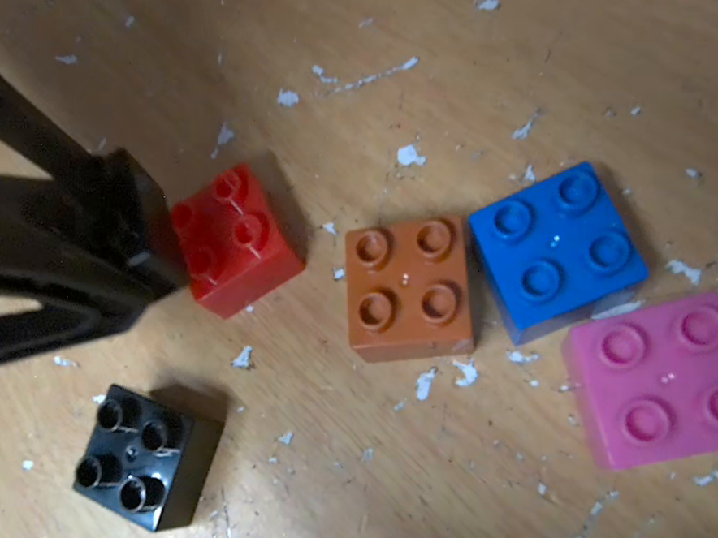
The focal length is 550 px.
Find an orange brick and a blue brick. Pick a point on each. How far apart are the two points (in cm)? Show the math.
Orange brick: at (410, 308), depth ≈ 14.1 cm
Blue brick: at (556, 247), depth ≈ 13.3 cm
Difference across the image ≈ 3.6 cm
Depth difference = 14.1 - 13.3 = 0.8 cm
Straight-line distance = √(difference across the image² + depth difference²) = √(3.6² + 0.8²) = 3.7 cm
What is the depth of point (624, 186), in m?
0.15
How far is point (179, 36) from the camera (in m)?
0.21
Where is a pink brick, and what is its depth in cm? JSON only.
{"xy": [659, 369], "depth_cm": 12.1}
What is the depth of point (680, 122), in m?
0.15
